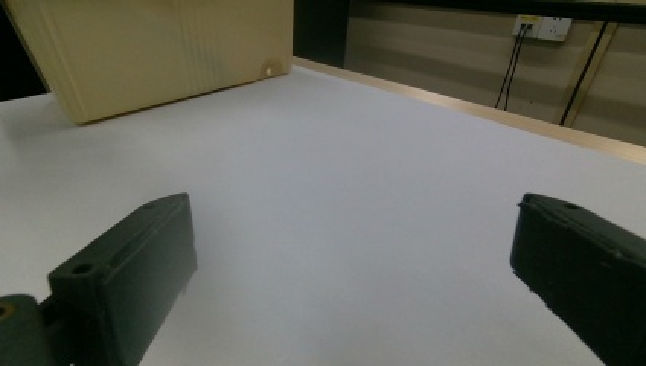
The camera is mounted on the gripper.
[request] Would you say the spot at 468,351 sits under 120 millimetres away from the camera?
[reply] No
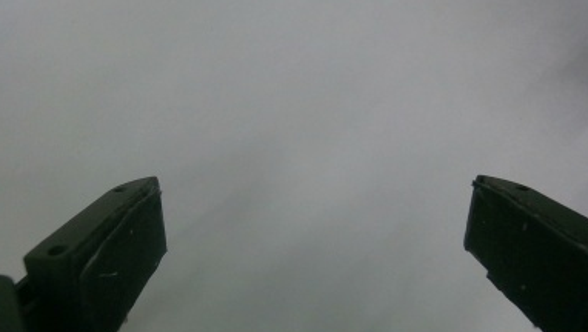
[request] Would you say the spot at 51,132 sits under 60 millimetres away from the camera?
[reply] No
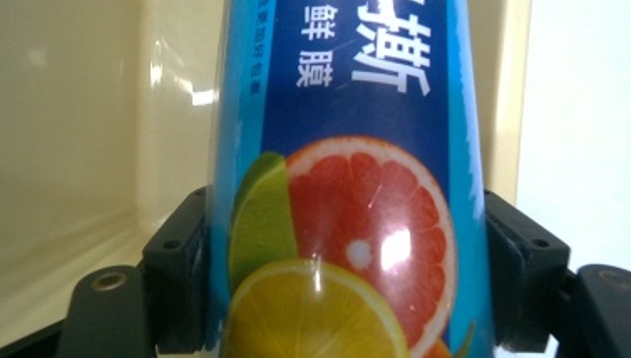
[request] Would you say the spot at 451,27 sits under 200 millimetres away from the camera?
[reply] Yes
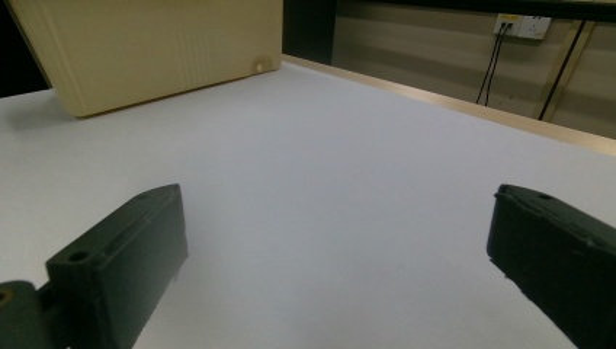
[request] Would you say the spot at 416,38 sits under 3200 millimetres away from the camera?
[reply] Yes
